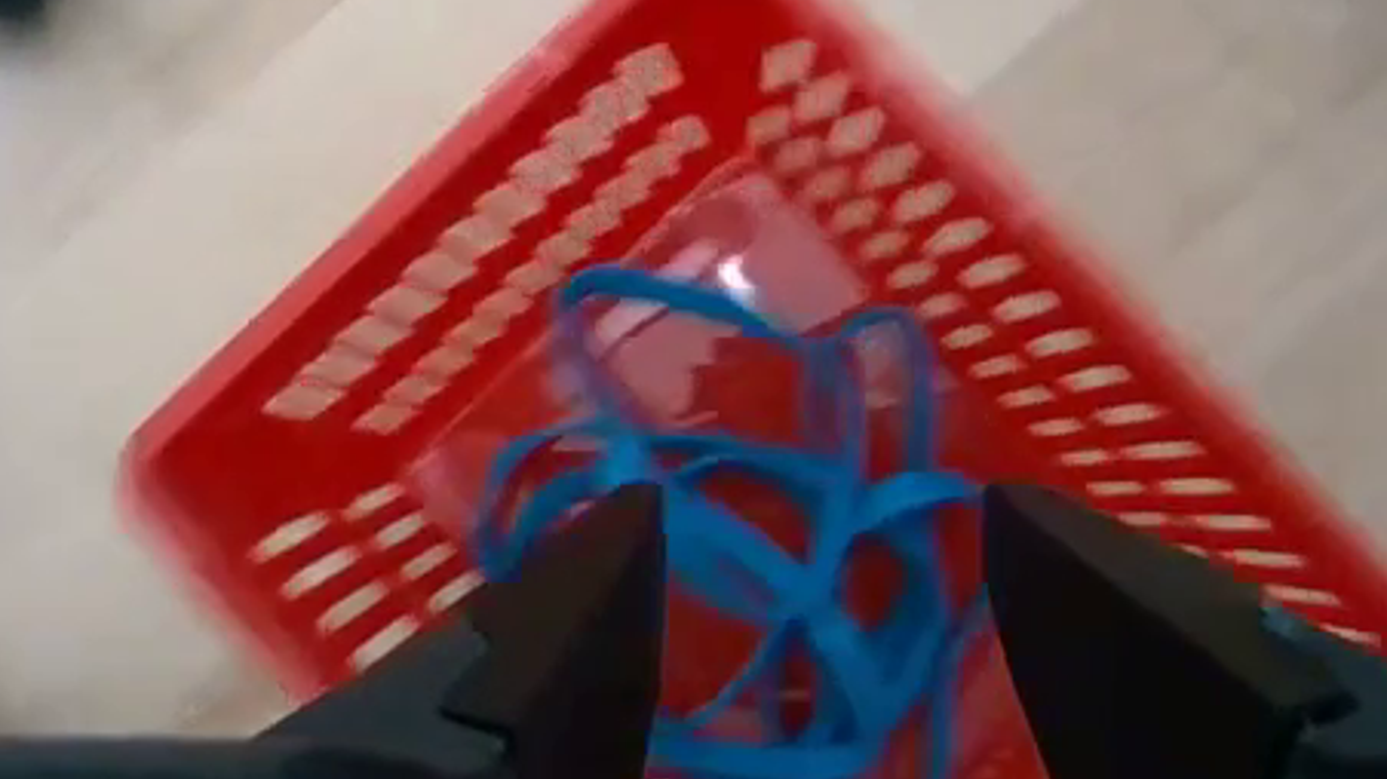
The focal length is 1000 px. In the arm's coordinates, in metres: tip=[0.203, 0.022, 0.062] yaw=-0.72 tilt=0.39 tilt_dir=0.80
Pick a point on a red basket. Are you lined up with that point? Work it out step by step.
Red basket: pixel (289, 489)
Spot straight below the gripper: (778, 485)
Gap right in the picture: about -0.076 m
Gap up in the picture: about 0.001 m
Picture right, in the arm's axes = (cos(yaw), sin(yaw)) = (cos(-0.72), sin(-0.72)) = (0.752, -0.659)
Picture up, in the arm's axes = (-sin(yaw), cos(yaw)) = (0.659, 0.752)
Move = gap right * picture right + gap up * picture up = -0.076 * (0.752, -0.659) + 0.001 * (0.659, 0.752) = (-0.056, 0.051) m
Target = tip + move = (0.203, 0.022) + (-0.056, 0.051) = (0.147, 0.073) m
Length of the move = sqrt((-0.056)^2 + 0.051^2) = 0.076 m
Lined up (within 0.02 m)? 0.076 >= 0.02, so no
